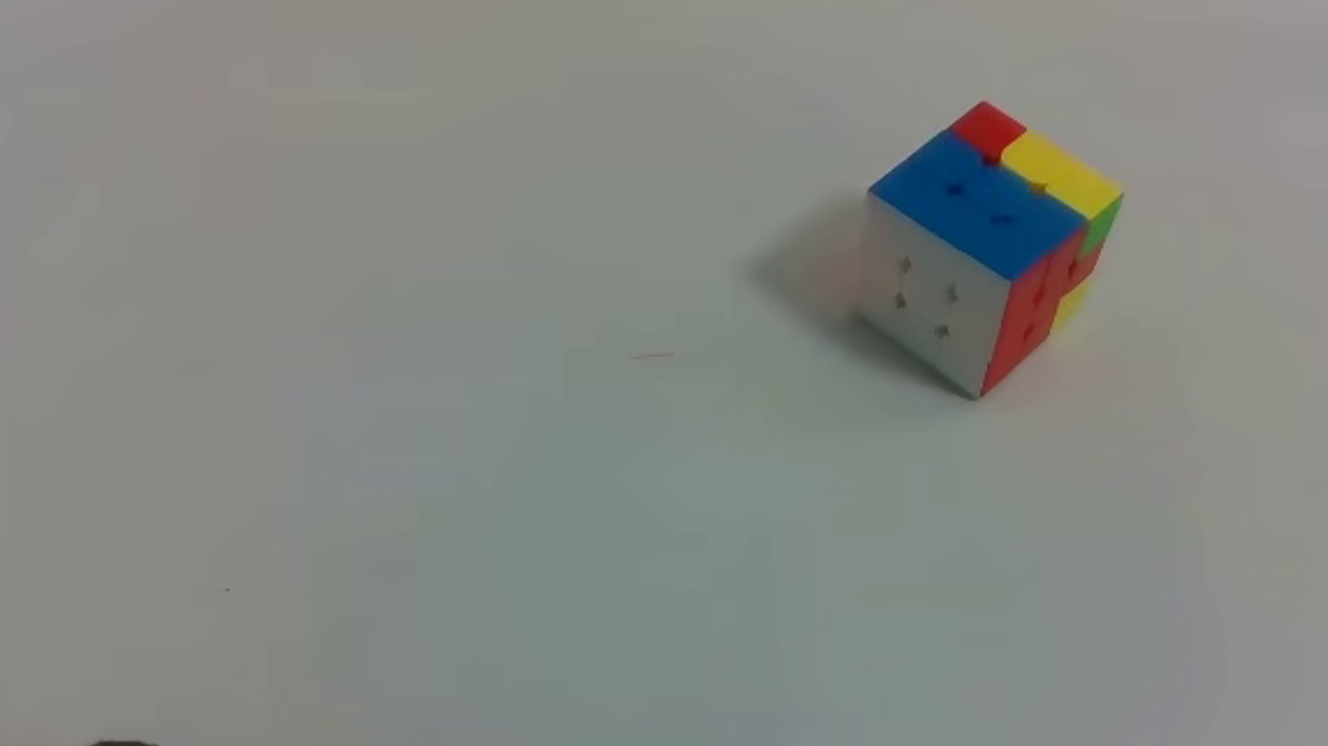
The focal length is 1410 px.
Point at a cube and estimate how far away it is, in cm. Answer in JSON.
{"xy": [986, 228], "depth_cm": 41.3}
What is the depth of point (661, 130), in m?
0.51
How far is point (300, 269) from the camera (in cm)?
46.7
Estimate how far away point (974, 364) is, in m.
0.44
